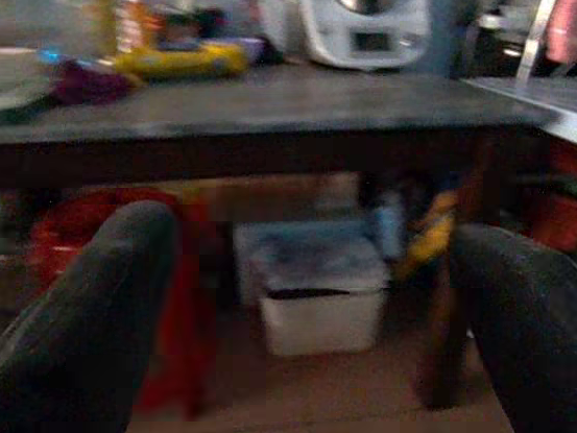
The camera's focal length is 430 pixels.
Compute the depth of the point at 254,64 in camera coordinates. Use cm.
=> 102 cm
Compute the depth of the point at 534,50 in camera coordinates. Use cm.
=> 92 cm
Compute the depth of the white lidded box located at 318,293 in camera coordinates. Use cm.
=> 101 cm
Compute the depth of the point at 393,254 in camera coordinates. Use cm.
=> 114 cm
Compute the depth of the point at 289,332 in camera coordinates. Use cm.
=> 107 cm
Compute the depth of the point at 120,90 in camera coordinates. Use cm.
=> 70 cm
